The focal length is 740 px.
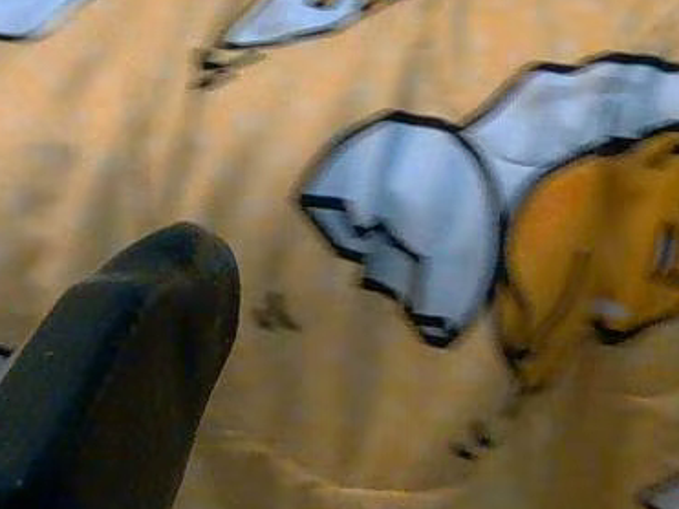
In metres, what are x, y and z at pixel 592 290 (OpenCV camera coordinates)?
(0.124, 0.018, 0.356)

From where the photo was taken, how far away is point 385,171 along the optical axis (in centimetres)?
35.2

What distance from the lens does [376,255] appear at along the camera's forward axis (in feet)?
1.17

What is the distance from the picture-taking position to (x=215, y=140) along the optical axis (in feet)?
1.20

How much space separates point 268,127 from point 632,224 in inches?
7.16

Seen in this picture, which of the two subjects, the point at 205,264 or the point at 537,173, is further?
the point at 537,173

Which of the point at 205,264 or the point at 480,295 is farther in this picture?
the point at 480,295

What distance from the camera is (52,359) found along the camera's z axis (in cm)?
7.0

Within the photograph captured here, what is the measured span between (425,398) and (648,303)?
0.398 feet

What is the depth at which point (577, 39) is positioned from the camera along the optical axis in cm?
35.2

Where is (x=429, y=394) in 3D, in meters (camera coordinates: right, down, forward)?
(0.045, 0.070, 0.377)

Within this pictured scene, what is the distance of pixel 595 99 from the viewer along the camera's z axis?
340 millimetres

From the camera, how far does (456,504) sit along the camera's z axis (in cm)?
40.6

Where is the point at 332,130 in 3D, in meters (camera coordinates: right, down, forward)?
(-0.003, -0.059, 0.358)

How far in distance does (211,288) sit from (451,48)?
0.30 meters

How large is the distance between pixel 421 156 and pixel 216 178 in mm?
99

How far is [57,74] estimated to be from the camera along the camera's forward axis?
16.16 inches

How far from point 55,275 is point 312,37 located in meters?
0.17

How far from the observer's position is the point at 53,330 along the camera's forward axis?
0.242ft

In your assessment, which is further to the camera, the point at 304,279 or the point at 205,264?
the point at 304,279

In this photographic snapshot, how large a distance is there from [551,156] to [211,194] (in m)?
0.16
